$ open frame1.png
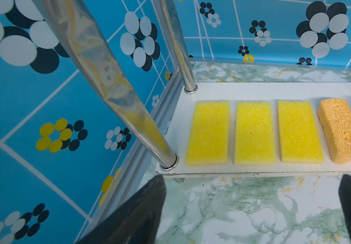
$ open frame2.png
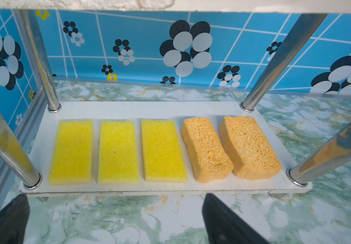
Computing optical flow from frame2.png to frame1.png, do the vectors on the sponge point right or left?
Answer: Right.
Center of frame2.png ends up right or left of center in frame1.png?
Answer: Right.
